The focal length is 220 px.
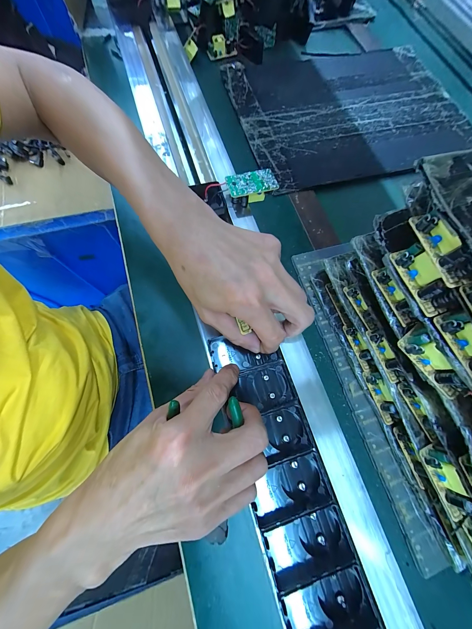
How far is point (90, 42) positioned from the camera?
1.752 feet

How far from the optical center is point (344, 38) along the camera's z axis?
56.3 cm

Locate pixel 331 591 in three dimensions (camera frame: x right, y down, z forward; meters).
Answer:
(0.083, 0.242, 0.195)

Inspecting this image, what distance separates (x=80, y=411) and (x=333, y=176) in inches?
22.74

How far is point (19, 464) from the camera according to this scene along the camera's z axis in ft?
0.906

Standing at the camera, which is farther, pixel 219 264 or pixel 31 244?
pixel 31 244

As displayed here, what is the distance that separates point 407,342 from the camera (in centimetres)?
21.1

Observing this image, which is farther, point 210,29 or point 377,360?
point 210,29

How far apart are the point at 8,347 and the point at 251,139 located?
50.9 cm

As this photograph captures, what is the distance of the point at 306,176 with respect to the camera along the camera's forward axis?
403 mm

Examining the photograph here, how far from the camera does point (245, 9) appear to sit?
1.615ft

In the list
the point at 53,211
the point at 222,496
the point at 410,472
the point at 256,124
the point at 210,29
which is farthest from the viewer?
the point at 210,29

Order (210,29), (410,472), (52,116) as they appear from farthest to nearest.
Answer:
(210,29) → (410,472) → (52,116)

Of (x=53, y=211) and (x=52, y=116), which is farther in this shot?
(x=53, y=211)

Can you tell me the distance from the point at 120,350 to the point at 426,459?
0.472 meters

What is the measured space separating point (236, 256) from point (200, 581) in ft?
1.100

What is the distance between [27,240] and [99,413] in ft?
1.077

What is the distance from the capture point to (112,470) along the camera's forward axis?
0.157 m

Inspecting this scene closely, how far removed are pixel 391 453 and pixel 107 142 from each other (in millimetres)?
450

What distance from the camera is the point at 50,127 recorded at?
22.8 centimetres

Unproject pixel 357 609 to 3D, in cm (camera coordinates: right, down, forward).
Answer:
(9.9, 24.3, 18.4)

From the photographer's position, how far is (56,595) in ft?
0.507

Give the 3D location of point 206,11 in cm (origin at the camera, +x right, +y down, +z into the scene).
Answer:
(-6.6, -67.3, 49.7)
